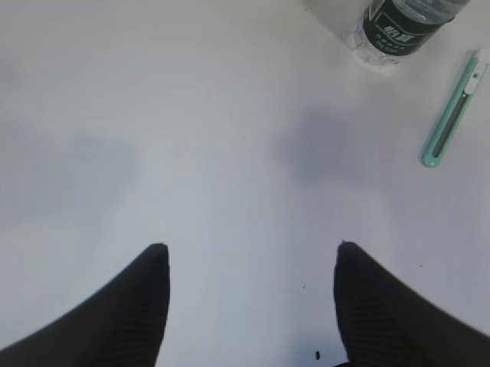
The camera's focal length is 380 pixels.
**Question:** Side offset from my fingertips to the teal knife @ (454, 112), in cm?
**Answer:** Probably 19.0 centimetres to the right.

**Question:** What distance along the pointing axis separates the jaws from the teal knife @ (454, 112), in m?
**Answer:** Close to 0.249 metres.

